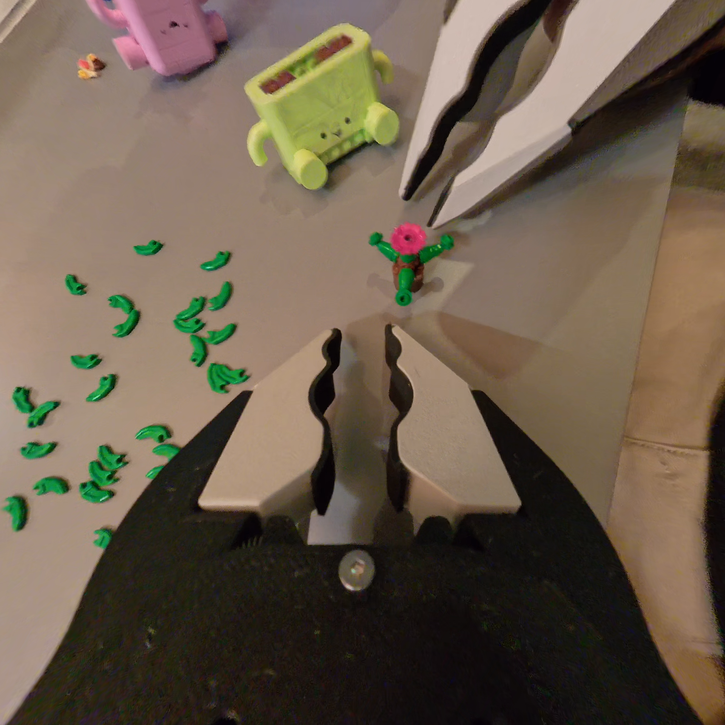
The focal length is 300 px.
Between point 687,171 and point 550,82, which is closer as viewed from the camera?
point 550,82

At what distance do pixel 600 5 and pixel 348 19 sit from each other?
20.1 cm

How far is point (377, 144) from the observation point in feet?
0.626

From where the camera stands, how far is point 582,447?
0.438ft

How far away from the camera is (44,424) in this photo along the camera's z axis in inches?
6.90

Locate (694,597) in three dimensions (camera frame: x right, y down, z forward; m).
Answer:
(0.141, 0.100, 0.129)

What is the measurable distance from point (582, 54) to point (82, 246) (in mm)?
285

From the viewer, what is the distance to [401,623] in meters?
0.044

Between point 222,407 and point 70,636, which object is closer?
point 70,636

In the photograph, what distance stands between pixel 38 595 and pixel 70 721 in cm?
18.5

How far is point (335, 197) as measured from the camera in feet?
0.610

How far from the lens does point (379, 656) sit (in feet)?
0.136

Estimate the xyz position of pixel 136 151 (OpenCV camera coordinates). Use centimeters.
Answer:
(-16.4, -15.3, 22.1)

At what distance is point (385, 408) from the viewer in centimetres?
15.1

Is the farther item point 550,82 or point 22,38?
point 22,38

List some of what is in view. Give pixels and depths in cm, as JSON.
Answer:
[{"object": "lime-green pot", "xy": [320, 113], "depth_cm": 16.0}, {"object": "worktop", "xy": [196, 196], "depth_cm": 20.2}]

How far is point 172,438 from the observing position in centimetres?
16.2

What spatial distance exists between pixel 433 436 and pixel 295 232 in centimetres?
15.5
